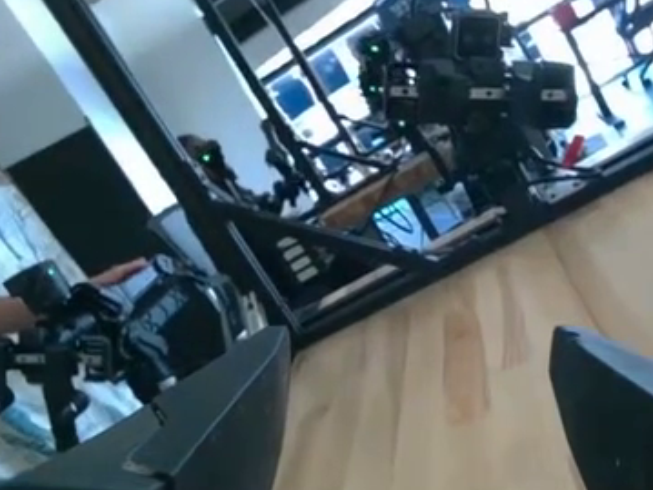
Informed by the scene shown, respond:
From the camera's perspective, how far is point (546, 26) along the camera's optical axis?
12.588ft

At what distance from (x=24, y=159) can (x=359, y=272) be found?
2875mm

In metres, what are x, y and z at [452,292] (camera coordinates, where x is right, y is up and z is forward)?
(0.151, -0.057, 0.698)

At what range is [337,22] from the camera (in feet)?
13.222

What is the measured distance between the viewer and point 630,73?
142.52 inches

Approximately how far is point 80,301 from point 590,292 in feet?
2.154

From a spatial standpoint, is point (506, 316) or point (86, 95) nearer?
point (506, 316)

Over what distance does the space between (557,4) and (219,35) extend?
2.825 metres

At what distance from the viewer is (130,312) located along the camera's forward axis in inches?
34.82

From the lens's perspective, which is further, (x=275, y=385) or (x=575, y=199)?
(x=575, y=199)

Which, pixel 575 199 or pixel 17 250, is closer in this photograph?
pixel 575 199

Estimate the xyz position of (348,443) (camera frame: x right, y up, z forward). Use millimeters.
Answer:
(20, -178, 526)

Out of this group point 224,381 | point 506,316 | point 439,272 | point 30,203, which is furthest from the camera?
point 30,203

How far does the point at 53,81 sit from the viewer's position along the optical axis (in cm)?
343.9

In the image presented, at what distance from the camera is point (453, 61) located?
0.586 m

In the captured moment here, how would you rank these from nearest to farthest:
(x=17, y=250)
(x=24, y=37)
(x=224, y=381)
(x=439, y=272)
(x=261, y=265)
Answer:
(x=224, y=381)
(x=439, y=272)
(x=261, y=265)
(x=17, y=250)
(x=24, y=37)

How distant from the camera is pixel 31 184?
10.518 ft

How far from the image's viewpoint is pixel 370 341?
71.0 cm

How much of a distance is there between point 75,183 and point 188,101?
96.1 cm

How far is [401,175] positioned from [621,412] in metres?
1.682

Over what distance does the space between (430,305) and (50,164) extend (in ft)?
9.745

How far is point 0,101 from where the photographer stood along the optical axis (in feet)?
11.496

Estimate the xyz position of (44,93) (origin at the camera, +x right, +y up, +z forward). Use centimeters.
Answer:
(-156.2, 83.9, 345.7)
